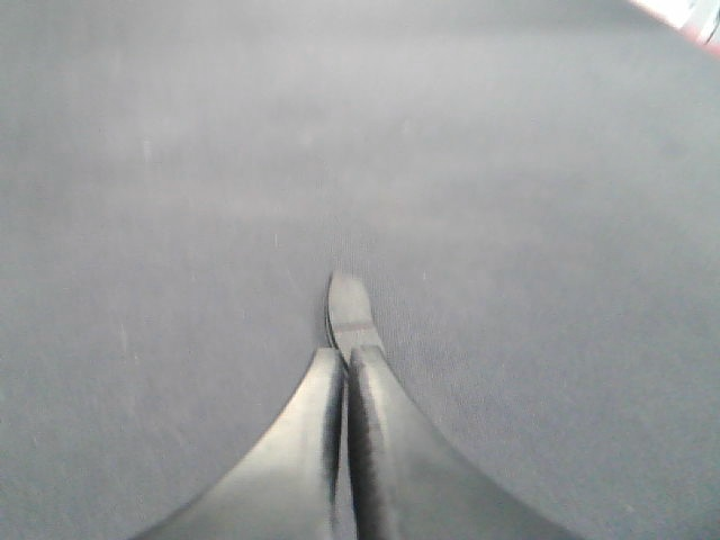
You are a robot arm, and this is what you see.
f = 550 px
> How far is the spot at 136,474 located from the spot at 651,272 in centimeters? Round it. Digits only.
44
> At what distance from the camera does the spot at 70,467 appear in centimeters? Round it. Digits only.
32
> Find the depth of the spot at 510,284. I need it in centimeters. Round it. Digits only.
47
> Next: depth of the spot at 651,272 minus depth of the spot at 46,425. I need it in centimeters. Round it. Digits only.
17
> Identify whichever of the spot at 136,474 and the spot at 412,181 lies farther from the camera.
spot at 412,181
